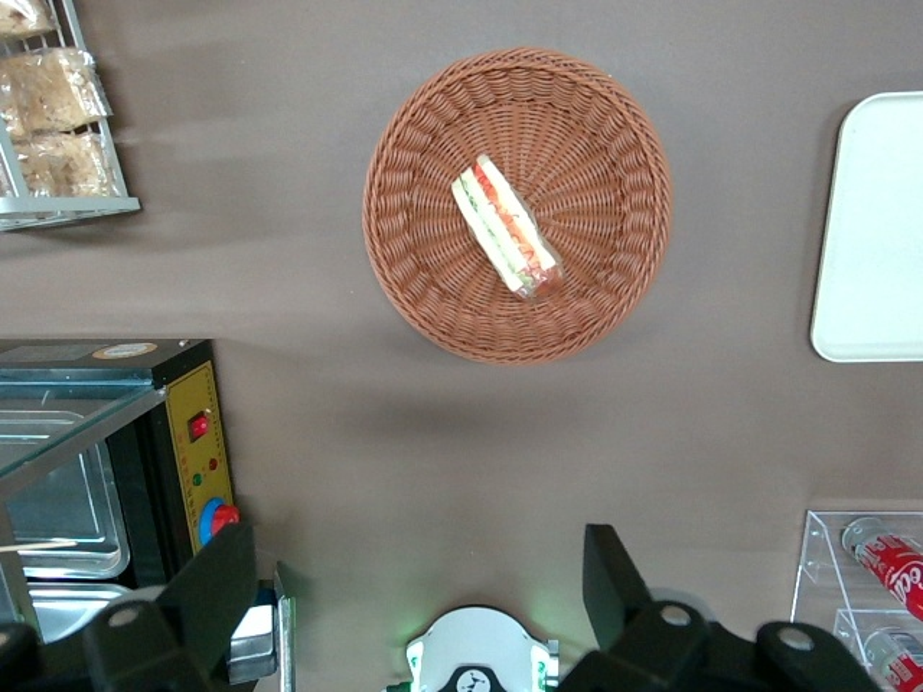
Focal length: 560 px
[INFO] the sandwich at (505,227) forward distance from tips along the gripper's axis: 35.4 cm
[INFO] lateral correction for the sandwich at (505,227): right
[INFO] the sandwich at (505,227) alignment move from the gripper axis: right by 5.0 cm, up by 10.7 cm
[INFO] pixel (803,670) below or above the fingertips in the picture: below
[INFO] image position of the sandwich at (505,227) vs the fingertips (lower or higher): higher
